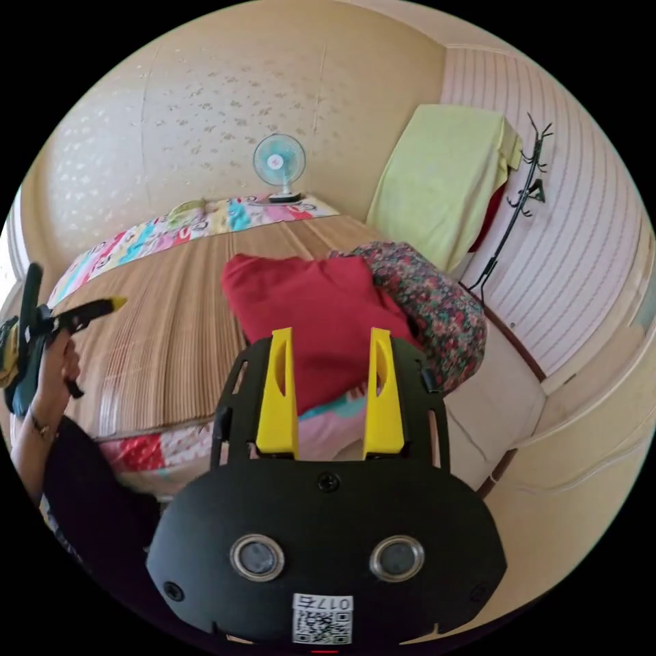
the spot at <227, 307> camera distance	63 cm
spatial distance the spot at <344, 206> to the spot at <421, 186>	96 cm
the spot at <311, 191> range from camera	183 cm
